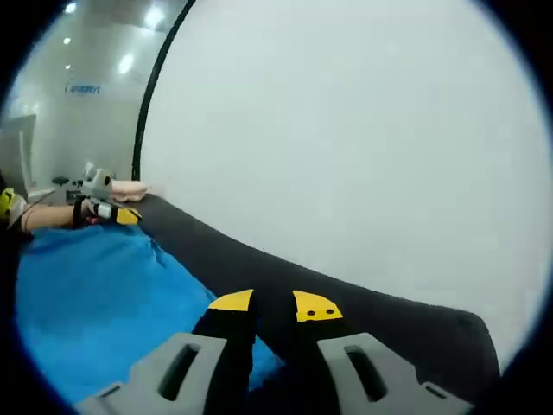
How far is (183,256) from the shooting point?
291 mm

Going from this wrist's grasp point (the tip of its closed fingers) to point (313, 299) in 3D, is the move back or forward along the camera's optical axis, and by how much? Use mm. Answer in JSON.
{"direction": "back", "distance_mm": 31}

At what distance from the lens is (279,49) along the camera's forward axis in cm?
28.9

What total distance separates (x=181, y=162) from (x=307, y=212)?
445 millimetres

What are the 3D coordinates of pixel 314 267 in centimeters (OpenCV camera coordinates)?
(6.9, 10.9, 31.0)

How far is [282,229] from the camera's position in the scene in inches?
13.35

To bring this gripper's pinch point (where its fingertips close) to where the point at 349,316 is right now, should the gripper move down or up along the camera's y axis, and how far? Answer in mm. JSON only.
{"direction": "down", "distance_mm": 89}

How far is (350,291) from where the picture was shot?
251mm

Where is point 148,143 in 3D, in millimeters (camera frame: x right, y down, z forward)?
(-646, -324, 721)

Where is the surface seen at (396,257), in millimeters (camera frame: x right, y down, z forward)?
(185, 77, 228)

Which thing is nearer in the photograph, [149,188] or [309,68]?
[309,68]

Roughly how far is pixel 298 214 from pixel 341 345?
0.268 metres

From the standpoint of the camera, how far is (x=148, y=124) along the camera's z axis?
2.387 feet

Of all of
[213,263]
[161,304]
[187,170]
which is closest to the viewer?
[161,304]

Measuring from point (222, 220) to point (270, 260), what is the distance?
172mm

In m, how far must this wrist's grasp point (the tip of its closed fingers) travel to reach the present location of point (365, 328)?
0.144

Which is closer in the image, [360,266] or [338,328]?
[338,328]

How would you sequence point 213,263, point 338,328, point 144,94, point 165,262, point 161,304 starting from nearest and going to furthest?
point 338,328 < point 161,304 < point 165,262 < point 213,263 < point 144,94

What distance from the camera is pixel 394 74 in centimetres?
18.4

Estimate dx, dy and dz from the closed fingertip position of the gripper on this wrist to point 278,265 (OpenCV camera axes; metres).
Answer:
(-0.006, 0.051, 0.191)

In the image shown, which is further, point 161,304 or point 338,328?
point 161,304

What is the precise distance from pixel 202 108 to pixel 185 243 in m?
0.377

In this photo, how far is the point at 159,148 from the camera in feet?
2.074

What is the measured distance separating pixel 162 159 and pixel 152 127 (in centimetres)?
26.1

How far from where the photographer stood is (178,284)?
0.690 feet

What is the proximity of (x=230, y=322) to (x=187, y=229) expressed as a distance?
0.397 m

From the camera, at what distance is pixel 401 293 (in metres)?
0.223
